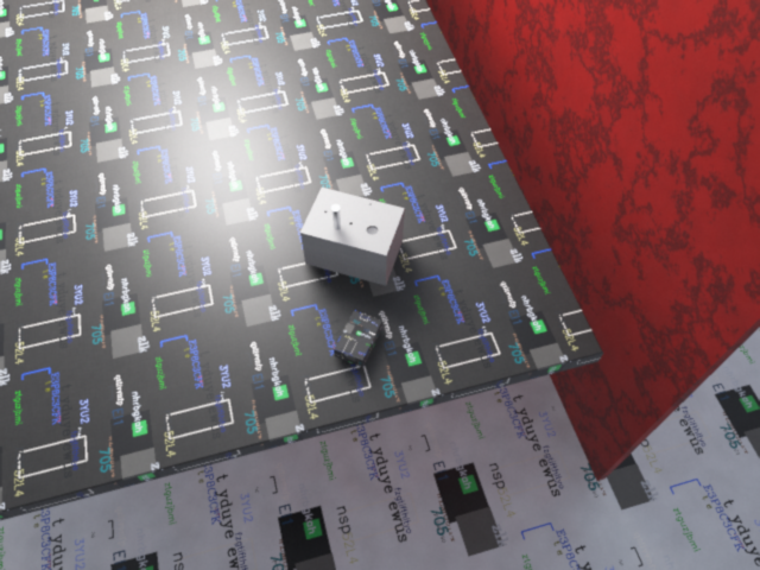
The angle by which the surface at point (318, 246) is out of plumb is 0°.
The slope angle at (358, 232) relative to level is 1°.
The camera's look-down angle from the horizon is 58°.
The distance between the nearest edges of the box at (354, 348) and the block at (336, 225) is 0.062 m.
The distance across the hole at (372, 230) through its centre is 0.016 m.
